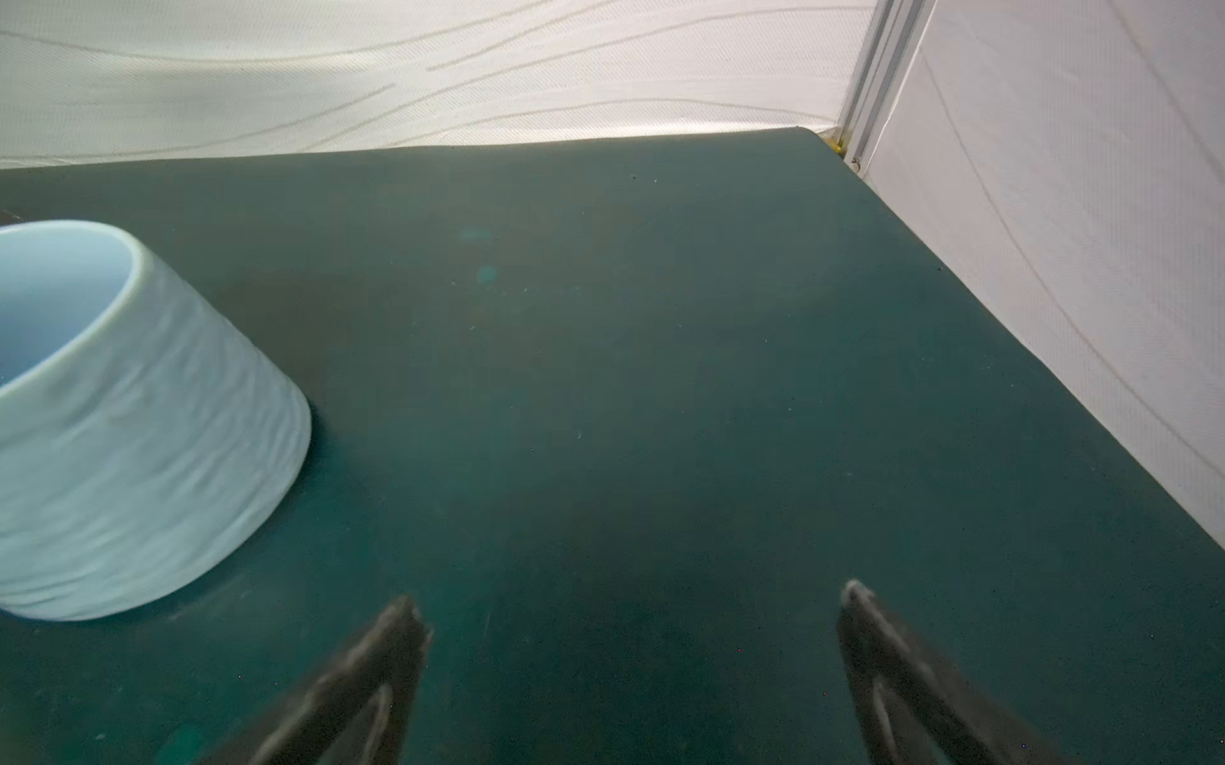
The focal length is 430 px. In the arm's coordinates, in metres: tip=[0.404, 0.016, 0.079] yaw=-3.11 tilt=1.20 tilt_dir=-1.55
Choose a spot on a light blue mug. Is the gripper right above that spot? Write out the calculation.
Light blue mug: at (132, 424)
Going straight down, the gripper lands at: (615, 681)
Offset right in the image ~ -0.147 m
Offset up in the image ~ 0.047 m
Image right, in the arm's axes = (cos(yaw), sin(yaw)) = (cos(-3.11), sin(-3.11)) = (-1.000, -0.032)
Image up, in the arm's axes = (-sin(yaw), cos(yaw)) = (0.032, -1.000)
Move = offset right * image right + offset up * image up = -0.147 * (-1.000, -0.032) + 0.047 * (0.032, -1.000) = (0.149, -0.042) m
Target = tip + move = (0.404, 0.016) + (0.149, -0.042) = (0.553, -0.026) m
Distance to move = sqrt(0.149**2 + (-0.042)**2) = 0.155 m
Lined up (within 0.02 m)? 0.155 >= 0.02, so no
